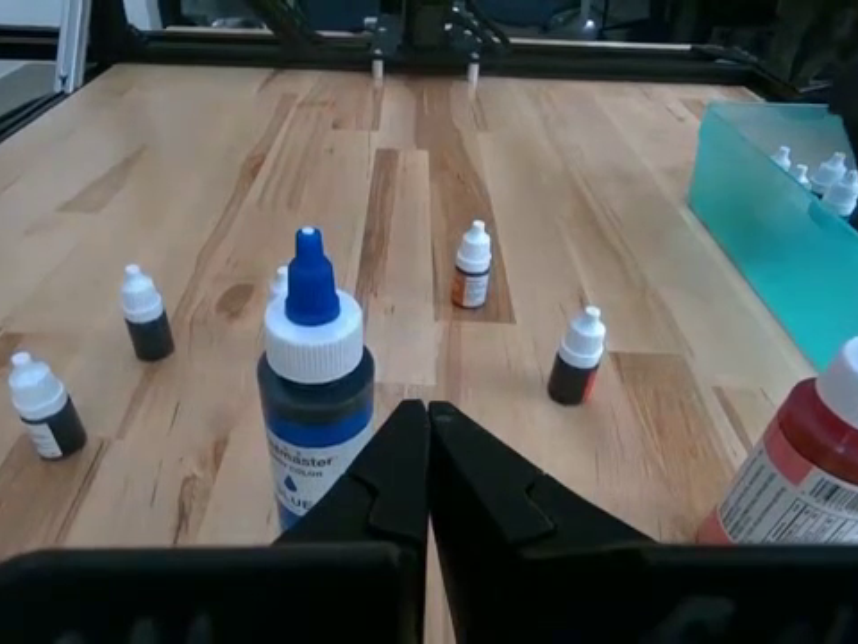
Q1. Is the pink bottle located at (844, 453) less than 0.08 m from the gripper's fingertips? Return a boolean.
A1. False

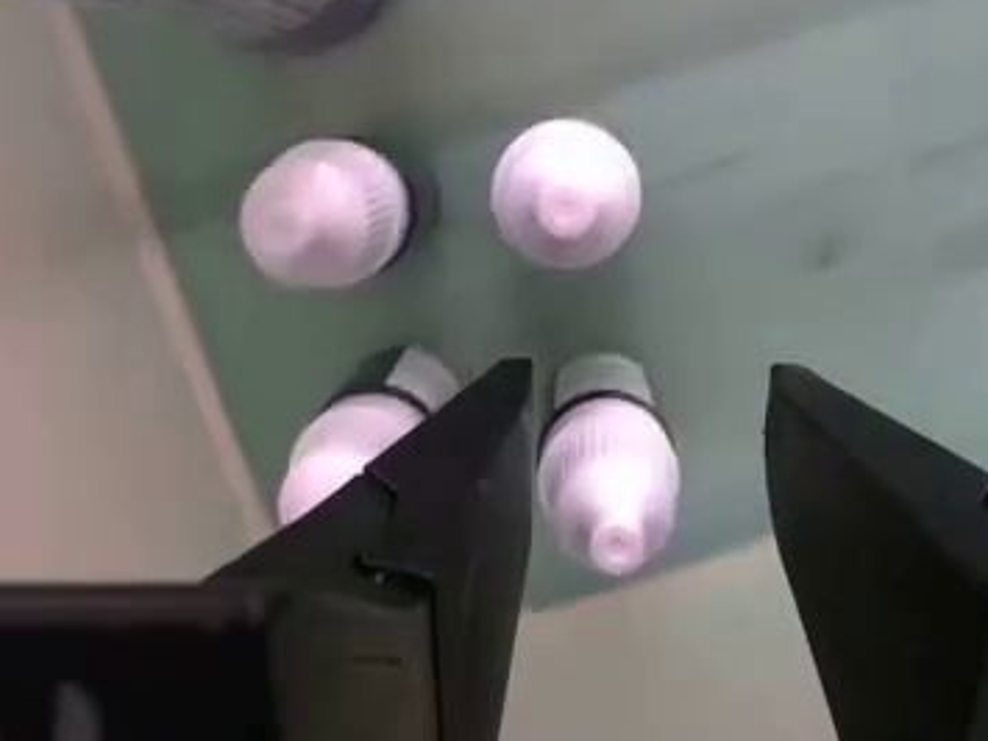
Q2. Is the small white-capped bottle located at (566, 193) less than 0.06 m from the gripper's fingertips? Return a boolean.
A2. True

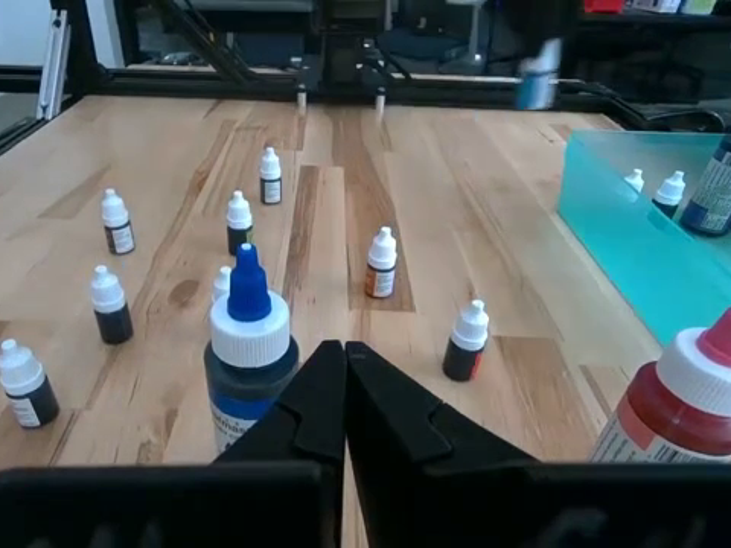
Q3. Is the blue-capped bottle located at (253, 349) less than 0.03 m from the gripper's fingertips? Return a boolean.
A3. False

